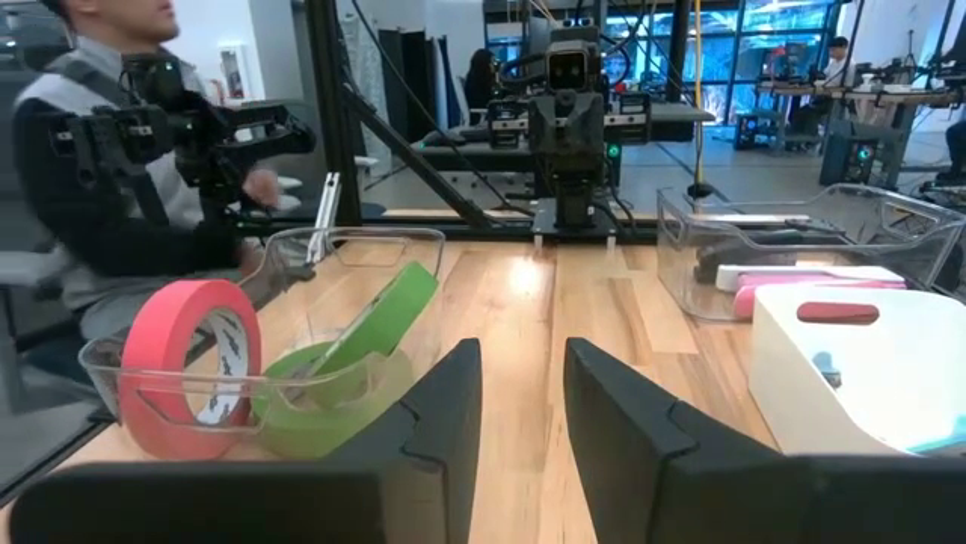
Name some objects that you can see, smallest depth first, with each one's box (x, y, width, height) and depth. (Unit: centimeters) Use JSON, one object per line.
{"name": "red tape roll", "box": [118, 280, 143, 179], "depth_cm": 28.1}
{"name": "green tape roll", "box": [296, 263, 142, 142], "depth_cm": 31.8}
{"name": "white plastic bin", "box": [750, 286, 216, 169], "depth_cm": 38.1}
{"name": "clear plastic bin", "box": [80, 228, 364, 231], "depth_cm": 62.2}
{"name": "clear plastic bin", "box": [658, 184, 308, 136], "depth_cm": 69.0}
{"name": "black computer tower", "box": [820, 134, 58, 52], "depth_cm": 411.8}
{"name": "black computer tower", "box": [734, 115, 25, 36], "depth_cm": 454.5}

